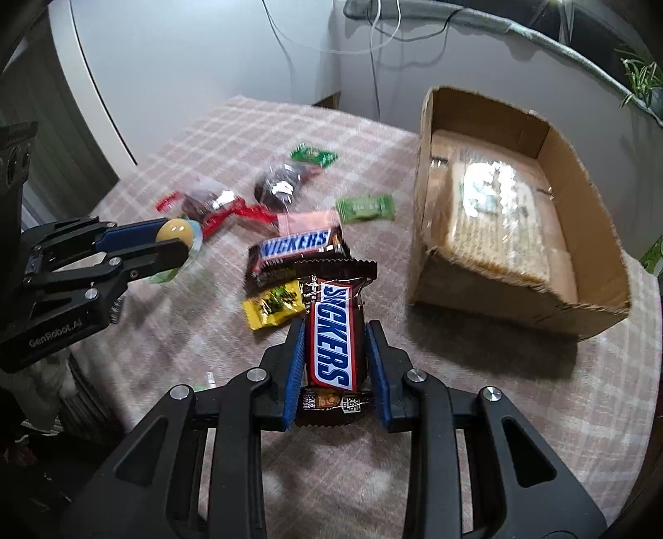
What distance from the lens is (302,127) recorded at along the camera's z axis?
0.292 metres

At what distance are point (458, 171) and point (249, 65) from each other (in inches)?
19.40

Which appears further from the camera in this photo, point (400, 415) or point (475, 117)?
point (475, 117)

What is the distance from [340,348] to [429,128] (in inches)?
8.37

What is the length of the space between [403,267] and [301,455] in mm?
139

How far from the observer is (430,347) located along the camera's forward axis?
14.2cm

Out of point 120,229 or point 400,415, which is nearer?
point 400,415

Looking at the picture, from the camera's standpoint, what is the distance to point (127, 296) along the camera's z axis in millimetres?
174

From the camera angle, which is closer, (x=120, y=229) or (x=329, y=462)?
(x=329, y=462)

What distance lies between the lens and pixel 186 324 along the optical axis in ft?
0.521

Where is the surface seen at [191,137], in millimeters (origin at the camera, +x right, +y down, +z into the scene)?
(-223, -196, 324)

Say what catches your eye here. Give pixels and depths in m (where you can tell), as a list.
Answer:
- checked tablecloth [545, 408]
- plastic-wrapped pack [493, 216]: 0.139 m

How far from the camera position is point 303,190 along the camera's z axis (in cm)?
22.5

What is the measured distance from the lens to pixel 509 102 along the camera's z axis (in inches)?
15.77

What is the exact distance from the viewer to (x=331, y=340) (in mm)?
108

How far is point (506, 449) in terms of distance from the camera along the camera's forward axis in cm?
4.1

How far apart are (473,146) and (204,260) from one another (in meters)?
0.309

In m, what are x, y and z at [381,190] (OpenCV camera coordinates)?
(0.043, -0.063, 0.218)
